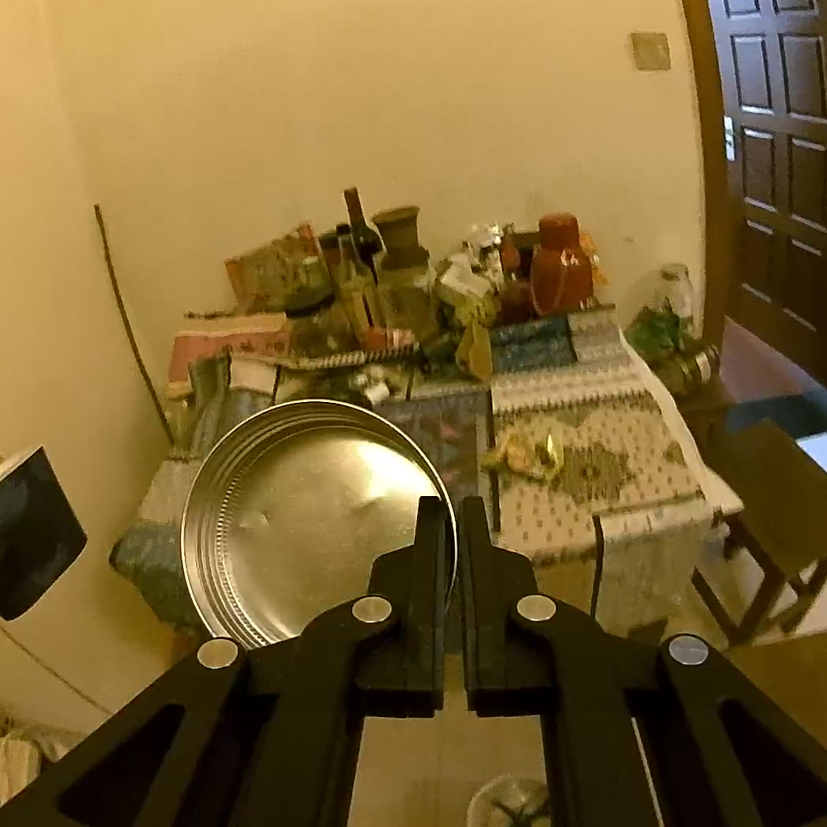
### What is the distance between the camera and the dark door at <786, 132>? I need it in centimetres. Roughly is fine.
It's about 131 centimetres away.

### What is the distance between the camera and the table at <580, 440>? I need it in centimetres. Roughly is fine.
It's about 58 centimetres away.

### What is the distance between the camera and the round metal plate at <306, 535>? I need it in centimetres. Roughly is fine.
It's about 13 centimetres away.

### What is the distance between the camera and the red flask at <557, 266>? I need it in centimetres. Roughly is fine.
It's about 73 centimetres away.

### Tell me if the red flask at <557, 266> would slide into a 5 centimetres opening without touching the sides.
no

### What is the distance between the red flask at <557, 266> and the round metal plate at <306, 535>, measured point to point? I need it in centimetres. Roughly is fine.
68 centimetres or so.

